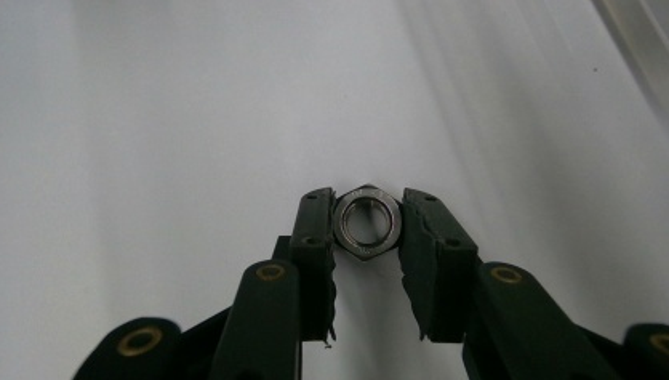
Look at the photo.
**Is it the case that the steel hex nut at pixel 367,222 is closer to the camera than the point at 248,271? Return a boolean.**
False

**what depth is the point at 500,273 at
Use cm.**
6.8 centimeters.

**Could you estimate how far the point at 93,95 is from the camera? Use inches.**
5.4 inches.

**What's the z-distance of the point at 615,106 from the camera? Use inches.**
4.6 inches.

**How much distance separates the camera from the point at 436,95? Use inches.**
4.9 inches.

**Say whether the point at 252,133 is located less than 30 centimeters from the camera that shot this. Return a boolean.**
True

